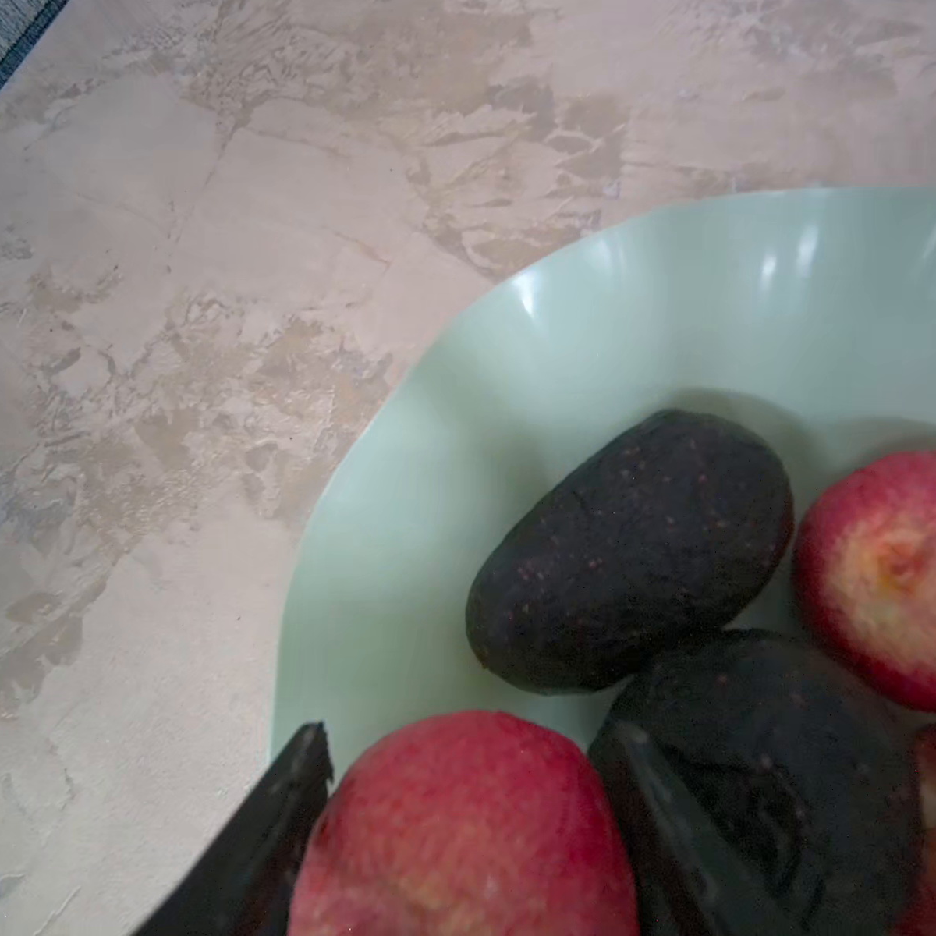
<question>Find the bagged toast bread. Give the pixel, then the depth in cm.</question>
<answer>I don't see any bagged toast bread in this image.</answer>
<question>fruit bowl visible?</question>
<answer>Yep.</answer>
